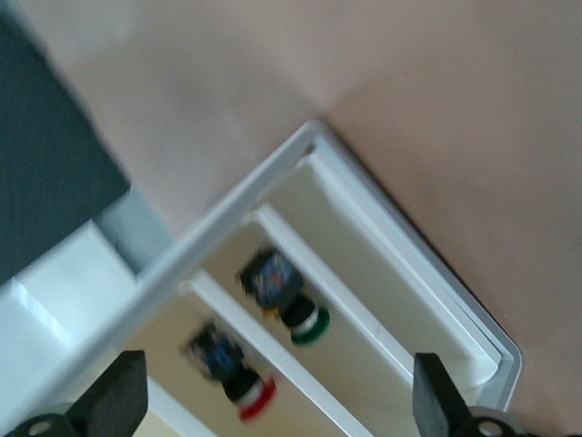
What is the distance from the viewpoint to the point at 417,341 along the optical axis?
0.448 meters

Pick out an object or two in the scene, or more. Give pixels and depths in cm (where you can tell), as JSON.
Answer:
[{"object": "drawer", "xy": [317, 424]}, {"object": "green-capped button", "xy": [288, 299], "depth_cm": 35.1}, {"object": "red-capped button", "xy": [237, 374], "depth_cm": 35.4}]

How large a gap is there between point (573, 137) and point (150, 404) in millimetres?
280

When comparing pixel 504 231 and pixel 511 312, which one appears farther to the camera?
pixel 511 312

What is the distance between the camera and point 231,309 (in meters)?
0.293

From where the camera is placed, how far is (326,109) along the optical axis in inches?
13.84

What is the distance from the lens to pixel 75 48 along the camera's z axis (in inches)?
21.79

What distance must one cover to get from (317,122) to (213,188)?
0.234 metres

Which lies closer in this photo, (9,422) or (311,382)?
(9,422)

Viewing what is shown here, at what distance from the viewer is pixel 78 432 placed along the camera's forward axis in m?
0.114

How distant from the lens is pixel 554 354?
37.1 centimetres

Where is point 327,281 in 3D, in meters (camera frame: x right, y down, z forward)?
(0.027, 0.046, 0.334)

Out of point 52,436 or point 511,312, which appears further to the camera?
point 511,312

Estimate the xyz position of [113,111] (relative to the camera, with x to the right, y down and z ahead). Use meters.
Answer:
(-0.233, -0.142, 0.602)

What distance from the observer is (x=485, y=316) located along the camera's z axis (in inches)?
15.34

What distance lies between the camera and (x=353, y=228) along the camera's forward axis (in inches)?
15.29

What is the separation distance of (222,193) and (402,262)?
262 mm

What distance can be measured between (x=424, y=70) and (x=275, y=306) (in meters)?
0.198
